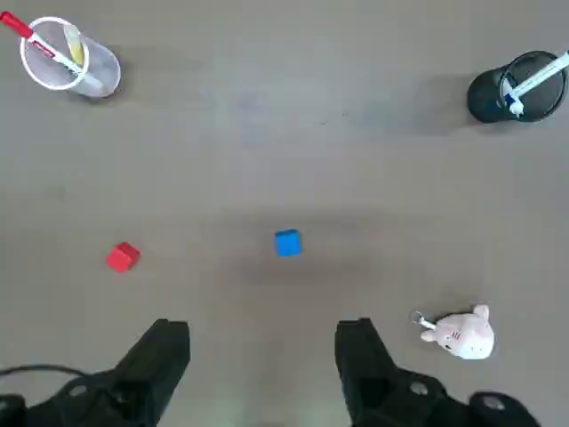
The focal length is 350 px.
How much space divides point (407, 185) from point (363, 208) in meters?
0.08

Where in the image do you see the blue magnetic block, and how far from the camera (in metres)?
(287, 243), 0.566 metres

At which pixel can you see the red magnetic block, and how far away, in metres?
(122, 257), 0.568 metres

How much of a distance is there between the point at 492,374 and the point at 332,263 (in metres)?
0.38

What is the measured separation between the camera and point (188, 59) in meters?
0.54

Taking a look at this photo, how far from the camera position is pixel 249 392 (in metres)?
0.66

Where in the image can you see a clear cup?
(100, 73)

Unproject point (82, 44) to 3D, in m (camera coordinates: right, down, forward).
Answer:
(-0.275, -0.232, 0.457)

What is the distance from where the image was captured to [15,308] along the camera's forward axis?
0.62 m

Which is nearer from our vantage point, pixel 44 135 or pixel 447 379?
pixel 44 135

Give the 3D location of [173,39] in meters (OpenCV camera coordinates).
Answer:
(-0.179, -0.280, 0.537)

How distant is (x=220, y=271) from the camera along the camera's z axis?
60.9 cm

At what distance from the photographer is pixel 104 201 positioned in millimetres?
587

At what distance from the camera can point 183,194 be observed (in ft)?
1.92

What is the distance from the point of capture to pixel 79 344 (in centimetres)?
63.8

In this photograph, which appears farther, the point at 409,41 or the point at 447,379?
the point at 447,379

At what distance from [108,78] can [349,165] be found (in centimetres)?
40.0

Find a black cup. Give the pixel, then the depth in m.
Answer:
(516, 87), 0.467 m

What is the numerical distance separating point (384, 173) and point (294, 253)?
20.1 centimetres

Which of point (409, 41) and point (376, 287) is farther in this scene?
point (376, 287)

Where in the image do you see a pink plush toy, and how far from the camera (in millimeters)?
[458,334], 568 millimeters

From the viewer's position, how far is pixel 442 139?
564mm
